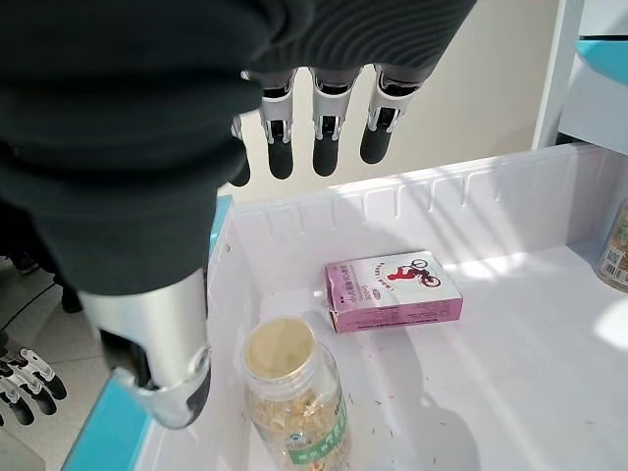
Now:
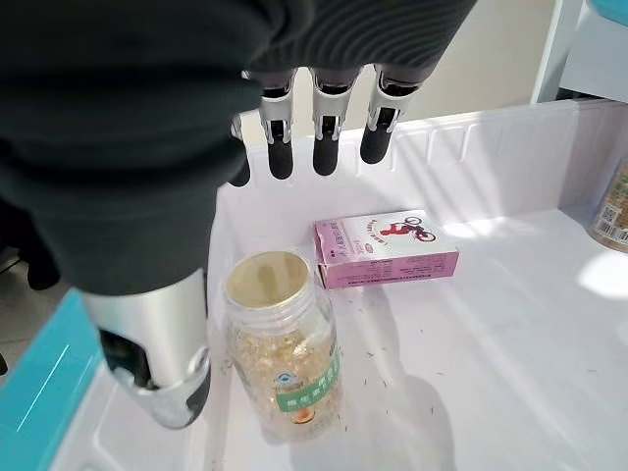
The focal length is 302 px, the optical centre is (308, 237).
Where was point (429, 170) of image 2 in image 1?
[433, 215]
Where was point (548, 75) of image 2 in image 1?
[546, 122]
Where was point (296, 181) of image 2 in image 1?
[307, 228]
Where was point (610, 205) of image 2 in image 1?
[614, 248]
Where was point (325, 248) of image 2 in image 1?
[335, 294]
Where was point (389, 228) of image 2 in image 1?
[396, 272]
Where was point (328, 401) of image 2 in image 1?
[336, 453]
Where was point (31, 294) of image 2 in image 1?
[66, 317]
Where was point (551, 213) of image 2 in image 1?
[560, 250]
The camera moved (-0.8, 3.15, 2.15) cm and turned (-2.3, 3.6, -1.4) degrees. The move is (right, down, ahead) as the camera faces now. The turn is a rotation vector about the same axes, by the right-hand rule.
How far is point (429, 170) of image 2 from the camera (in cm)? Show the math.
In image 1: (433, 215)
Lens distortion: small
Without the rotation = (433, 215) rotated by (2.3, -3.6, 1.4) degrees = (412, 206)
Disparity in y = 206 - 170 = 36 px
Pixels from centre = 206 - 237 = -31 px
Depth = (focal length * move down - pixels from centre * move ahead) / disparity = (302 * 3.15 - (-31) * 2.15) / 36 = (951.3 - (-66.65)) / 36 = 1017.95 / 36 = 28.3 cm
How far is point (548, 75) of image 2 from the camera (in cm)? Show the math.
In image 1: (546, 122)
Lens distortion: small
Without the rotation = (546, 122) rotated by (2.3, -3.6, 1.4) degrees = (523, 119)
Disparity in y = 119 - 75 = 44 px
Pixels from centre = 119 - 237 = -118 px
Depth = (focal length * move down - pixels from centre * move ahead) / disparity = (302 * 3.15 - (-118) * 2.15) / 44 = (951.3 - (-253.7)) / 44 = 1205 / 44 = 27.4 cm
